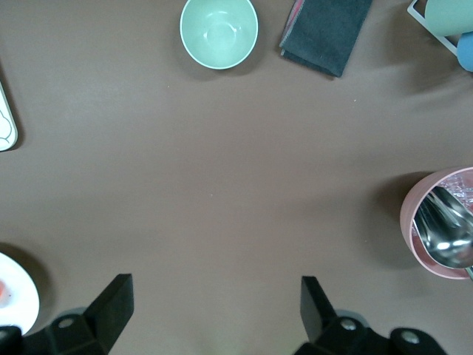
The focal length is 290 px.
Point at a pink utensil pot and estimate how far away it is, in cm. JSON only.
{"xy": [414, 222], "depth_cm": 50.8}
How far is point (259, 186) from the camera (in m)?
0.55
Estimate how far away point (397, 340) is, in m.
0.10
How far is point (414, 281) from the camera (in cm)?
59.3
